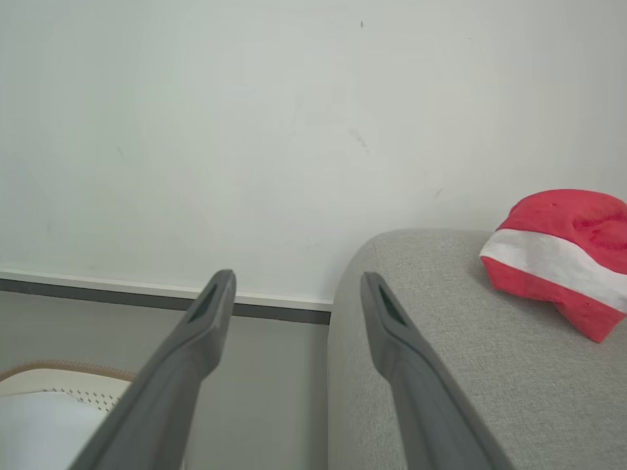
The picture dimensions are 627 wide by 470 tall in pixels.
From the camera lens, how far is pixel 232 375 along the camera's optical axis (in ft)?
1.994

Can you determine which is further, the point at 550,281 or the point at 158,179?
the point at 158,179

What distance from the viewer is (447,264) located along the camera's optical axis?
37.5 centimetres

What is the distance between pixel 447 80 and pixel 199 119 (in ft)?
1.336

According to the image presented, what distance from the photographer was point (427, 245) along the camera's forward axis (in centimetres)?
42.3

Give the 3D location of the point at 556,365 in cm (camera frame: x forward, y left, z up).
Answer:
(24.2, -18.9, -10.1)

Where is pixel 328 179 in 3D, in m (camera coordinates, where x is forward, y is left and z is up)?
(0.593, -0.025, 0.102)

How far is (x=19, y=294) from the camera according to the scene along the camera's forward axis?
74.0 cm

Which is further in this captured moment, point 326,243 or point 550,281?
point 326,243

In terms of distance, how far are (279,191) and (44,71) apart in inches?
17.43

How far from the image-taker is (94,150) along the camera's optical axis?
1.909 ft

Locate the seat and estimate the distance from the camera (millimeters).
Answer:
[473,379], 242 millimeters

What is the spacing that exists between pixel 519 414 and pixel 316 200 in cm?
46.6

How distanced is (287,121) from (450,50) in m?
0.268

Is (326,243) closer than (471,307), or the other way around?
(471,307)

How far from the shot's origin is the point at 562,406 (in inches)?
8.39

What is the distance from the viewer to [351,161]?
57.7 cm

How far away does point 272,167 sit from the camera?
1.928 feet
